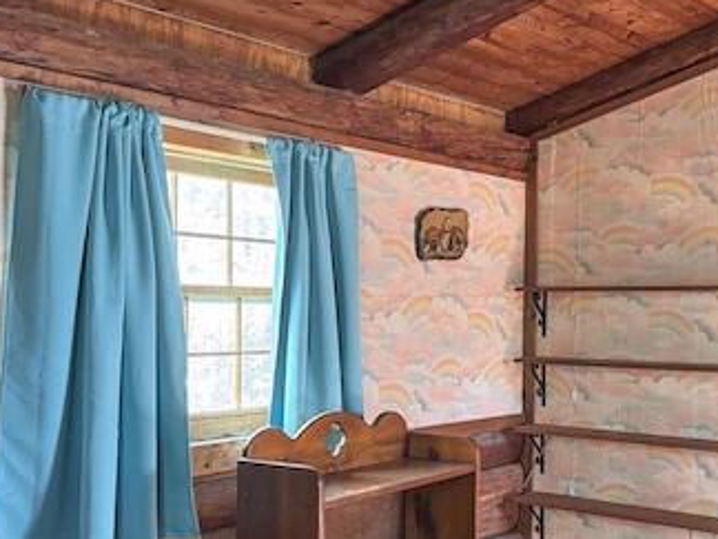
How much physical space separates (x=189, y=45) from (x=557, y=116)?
2.09 meters

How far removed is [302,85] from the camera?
393cm

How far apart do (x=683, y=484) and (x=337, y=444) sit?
2.01m

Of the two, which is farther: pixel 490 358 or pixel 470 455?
pixel 490 358

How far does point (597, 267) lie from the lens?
16.0 feet

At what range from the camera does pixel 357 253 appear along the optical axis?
160 inches

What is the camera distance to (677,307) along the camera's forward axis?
456 centimetres

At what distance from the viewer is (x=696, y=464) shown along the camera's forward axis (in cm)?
447

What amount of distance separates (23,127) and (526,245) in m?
2.85

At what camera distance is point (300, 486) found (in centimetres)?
295

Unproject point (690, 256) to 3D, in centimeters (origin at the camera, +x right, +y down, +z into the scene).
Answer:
(158, -7, 453)

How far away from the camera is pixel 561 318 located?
5021 millimetres

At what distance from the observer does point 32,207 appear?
3.03 m

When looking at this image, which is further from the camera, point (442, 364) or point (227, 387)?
point (442, 364)

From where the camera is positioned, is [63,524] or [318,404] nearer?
[63,524]

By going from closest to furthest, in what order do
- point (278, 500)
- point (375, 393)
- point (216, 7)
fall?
1. point (278, 500)
2. point (216, 7)
3. point (375, 393)

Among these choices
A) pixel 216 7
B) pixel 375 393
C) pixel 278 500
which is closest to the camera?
pixel 278 500

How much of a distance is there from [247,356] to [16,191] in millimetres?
1158

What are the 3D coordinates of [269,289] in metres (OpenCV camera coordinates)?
(-0.35, 0.08, 3.96)

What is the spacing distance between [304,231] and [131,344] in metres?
0.86

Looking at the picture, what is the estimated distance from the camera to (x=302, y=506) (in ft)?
9.67

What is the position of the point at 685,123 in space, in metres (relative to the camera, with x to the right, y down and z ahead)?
(1.56, -0.70, 4.59)

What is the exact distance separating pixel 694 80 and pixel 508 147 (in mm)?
978
